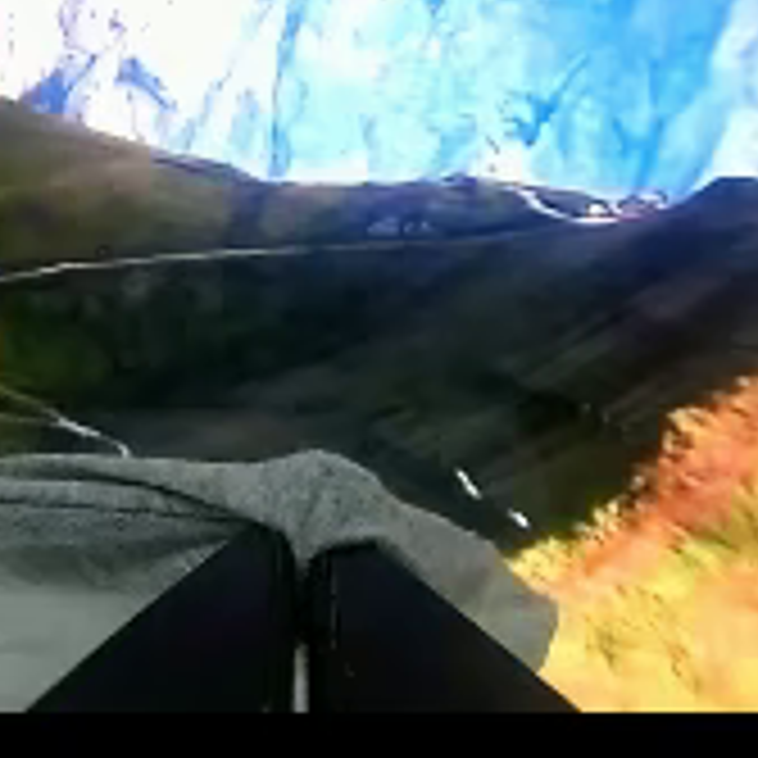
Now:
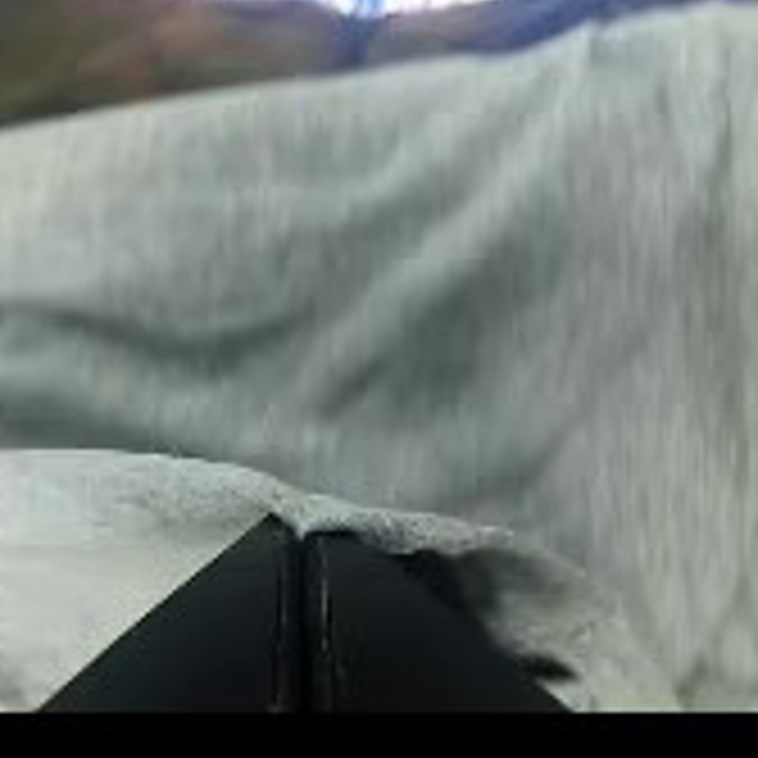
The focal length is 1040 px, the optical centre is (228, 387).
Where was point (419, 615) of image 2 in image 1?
on the gripper
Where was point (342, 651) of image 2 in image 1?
on the gripper
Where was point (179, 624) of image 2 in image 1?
on the gripper
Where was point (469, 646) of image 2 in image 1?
on the gripper
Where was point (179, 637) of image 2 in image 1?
on the gripper
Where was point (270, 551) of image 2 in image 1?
on the gripper
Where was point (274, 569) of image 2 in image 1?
on the gripper
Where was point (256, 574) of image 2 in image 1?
on the gripper
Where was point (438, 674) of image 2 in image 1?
on the gripper
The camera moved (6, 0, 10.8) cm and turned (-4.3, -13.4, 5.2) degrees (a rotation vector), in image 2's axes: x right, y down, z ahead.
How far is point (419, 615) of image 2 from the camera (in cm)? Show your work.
In image 1: it moves with the camera, so can't triangulate
Estimated depth ≈ 12.4 cm
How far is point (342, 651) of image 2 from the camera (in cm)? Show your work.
In image 1: it moves with the camera, so can't triangulate
Estimated depth ≈ 11.6 cm
